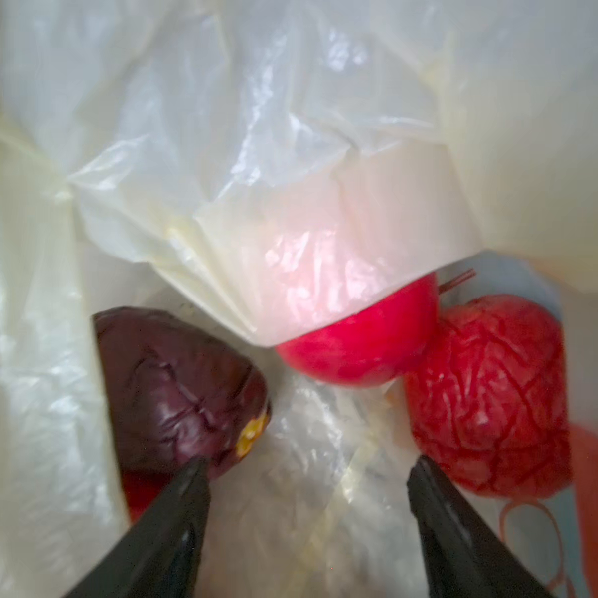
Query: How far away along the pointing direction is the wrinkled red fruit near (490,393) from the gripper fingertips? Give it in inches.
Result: 0.8 in
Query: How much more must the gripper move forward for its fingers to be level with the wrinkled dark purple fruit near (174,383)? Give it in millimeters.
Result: 26 mm
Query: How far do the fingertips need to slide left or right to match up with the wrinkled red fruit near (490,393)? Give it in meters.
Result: right 0.055 m
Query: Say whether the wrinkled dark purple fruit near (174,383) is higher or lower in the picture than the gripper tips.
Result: higher
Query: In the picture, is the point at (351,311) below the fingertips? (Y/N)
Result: N
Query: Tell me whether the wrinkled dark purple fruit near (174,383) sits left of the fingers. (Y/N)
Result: Y
